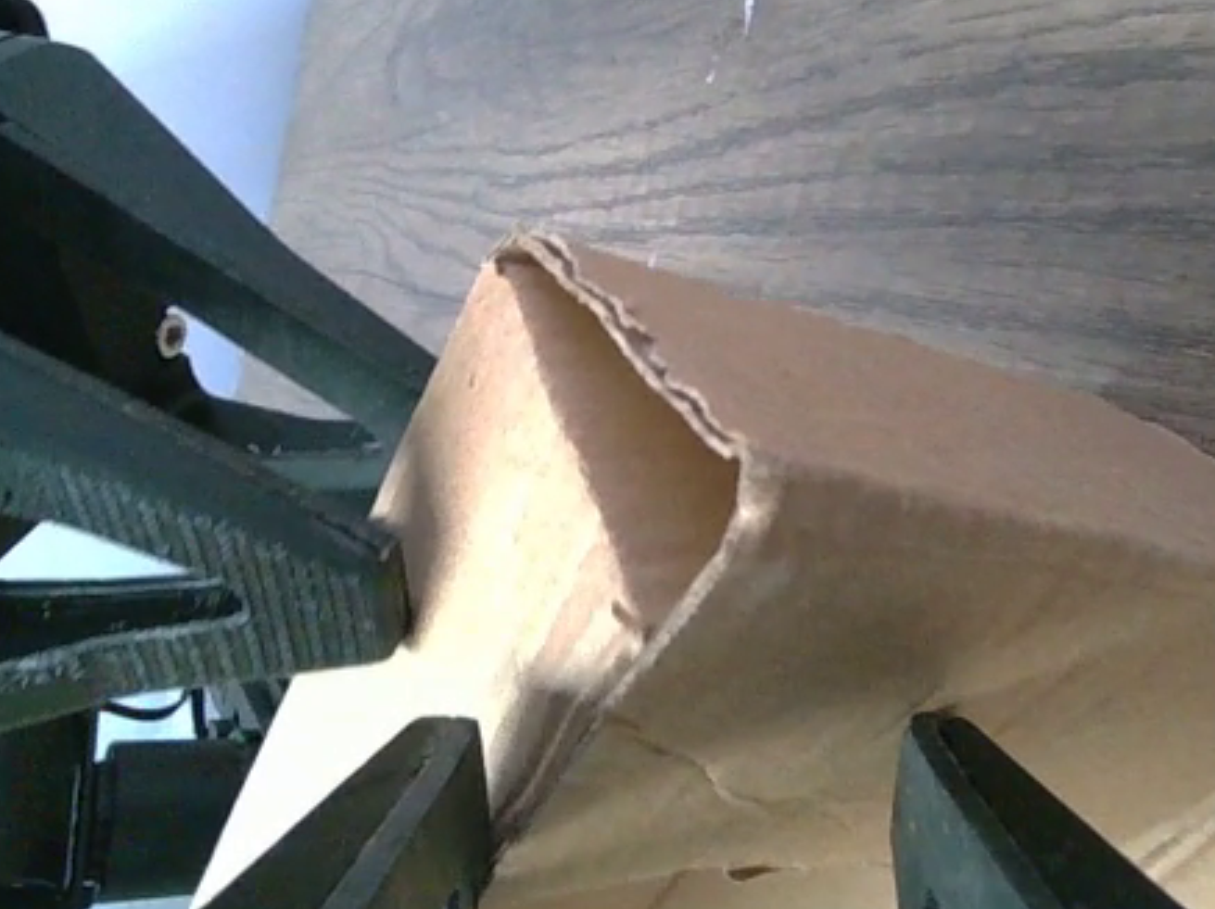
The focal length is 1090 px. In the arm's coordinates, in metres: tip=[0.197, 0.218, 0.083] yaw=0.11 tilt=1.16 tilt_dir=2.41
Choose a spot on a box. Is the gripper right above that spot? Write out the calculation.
Box: pixel (1119, 590)
Where the gripper would land: (691, 780)
Gap right in the picture ≈ 0.031 m
Gap up in the picture ≈ 0.016 m
Picture right, in the arm's axes = (cos(yaw), sin(yaw)) = (cos(0.11), sin(0.11)) = (0.994, 0.110)
Picture up, in the arm's axes = (-sin(yaw), cos(yaw)) = (-0.110, 0.994)
Move = gap right * picture right + gap up * picture up = 0.031 * (0.994, 0.110) + 0.016 * (-0.110, 0.994) = (0.029, 0.019) m
New position = tip + move = (0.197, 0.218) + (0.029, 0.019) = (0.226, 0.237) m
Distance to move = sqrt(0.029^2 + 0.019^2) = 0.035 m
Lined up (within 0.02 m)? 0.035 >= 0.02, so no
